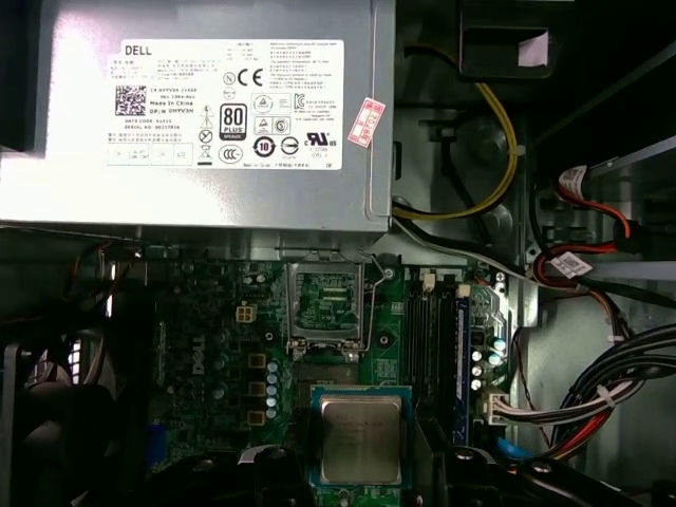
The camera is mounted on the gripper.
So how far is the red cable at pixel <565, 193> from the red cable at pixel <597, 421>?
roughly 0.120 m

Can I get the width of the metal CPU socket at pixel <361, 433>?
roughly 0.028 m

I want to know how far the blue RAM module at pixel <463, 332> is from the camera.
roughly 0.247 m

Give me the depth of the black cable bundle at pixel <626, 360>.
roughly 0.216 m

